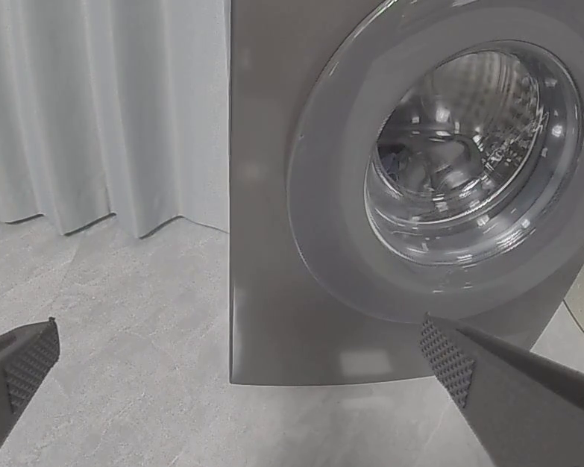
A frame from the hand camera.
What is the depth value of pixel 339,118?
35.1 centimeters.
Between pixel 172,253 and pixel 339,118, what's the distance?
71.7 centimeters.
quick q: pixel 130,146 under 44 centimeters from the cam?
No.
